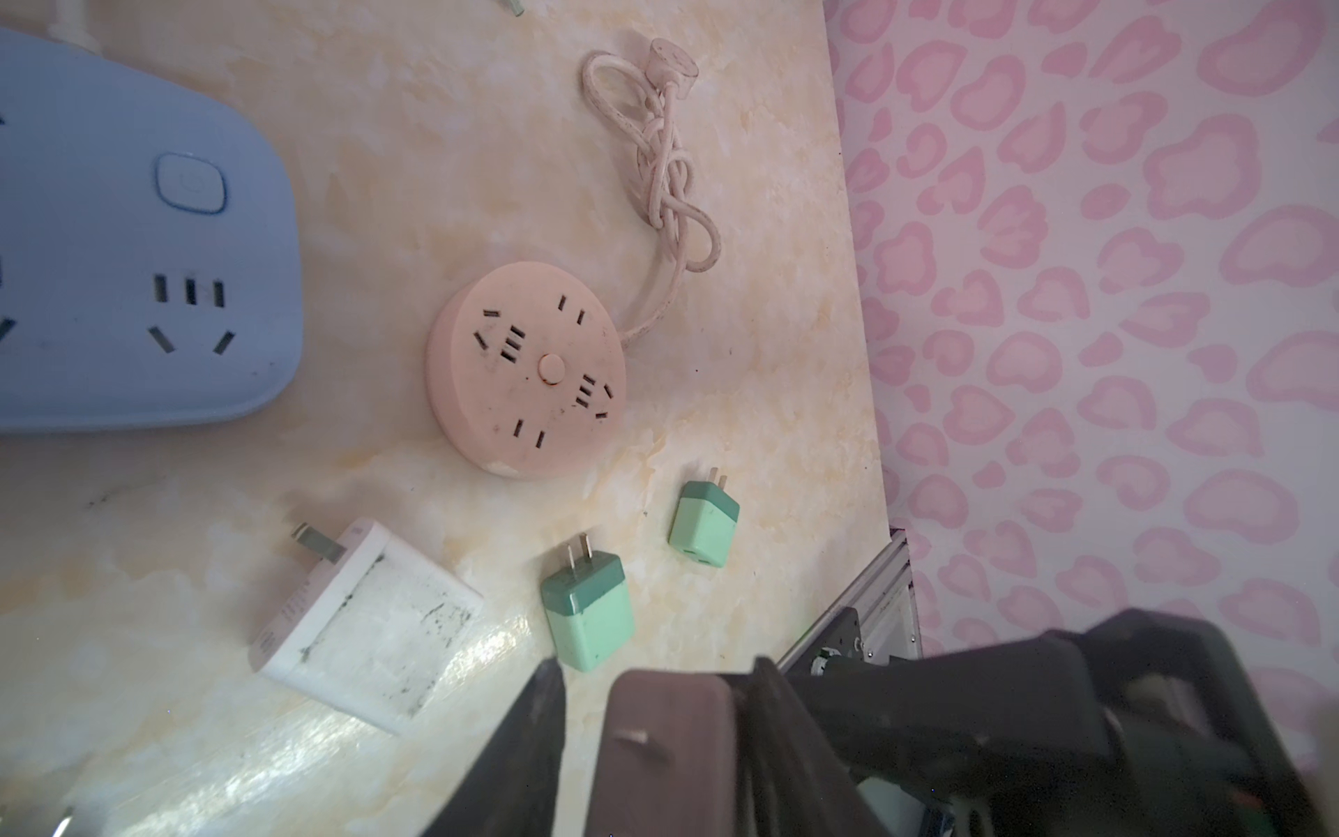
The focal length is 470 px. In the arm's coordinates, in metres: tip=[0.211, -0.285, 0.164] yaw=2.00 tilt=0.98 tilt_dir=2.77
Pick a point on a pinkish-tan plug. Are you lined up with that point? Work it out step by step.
Pinkish-tan plug: pixel (665, 733)
Where the gripper would land if lowered straight down: (418, 594)
Error right in the picture ≈ -0.015 m, after correcting for the viewing angle (in raw pixels, the point is right of the landing spot)
Error up in the picture ≈ 0.000 m
Picture right, in the arm's axes = (cos(yaw), sin(yaw)) = (cos(2.00), sin(2.00)) = (-0.416, 0.909)
Picture up, in the arm's axes = (-sin(yaw), cos(yaw)) = (-0.909, -0.416)
Move = error right × picture right + error up × picture up = -0.015 × (-0.416, 0.909) + 0.000 × (-0.909, -0.416) = (0.006, -0.014) m
New position = tip + move = (0.211, -0.285) + (0.006, -0.014) = (0.217, -0.299) m
Distance to move = √(0.006² + (-0.014)²) = 0.015 m
Lined up (within 0.02 m)? 0.015 < 0.02, so yes
